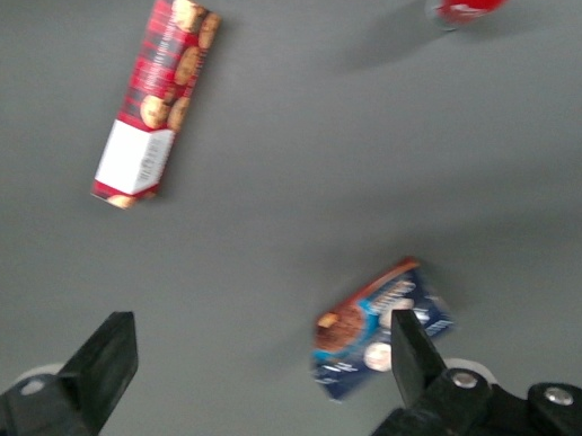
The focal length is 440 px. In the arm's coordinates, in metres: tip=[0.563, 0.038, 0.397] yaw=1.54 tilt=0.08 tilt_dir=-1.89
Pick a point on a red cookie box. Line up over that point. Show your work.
Red cookie box: at (153, 99)
Where the gripper would land: (302, 174)
Error right in the image: about -0.140 m
Error up in the image: about 0.084 m
Image right, in the arm's axes = (cos(yaw), sin(yaw)) = (cos(1.54), sin(1.54)) = (0.031, 1.000)
Image up, in the arm's axes = (-sin(yaw), cos(yaw)) = (-1.000, 0.031)
Move = error right * image right + error up * image up = -0.140 * (0.031, 1.000) + 0.084 * (-1.000, 0.031) = (-0.088, -0.137) m
New position = tip + move = (0.563, 0.038) + (-0.088, -0.137) = (0.475, -0.099) m
Distance to move = sqrt((-0.088)^2 + (-0.137)^2) = 0.163 m
Lined up before the move (within 0.02 m)? 0.163 >= 0.02, so no
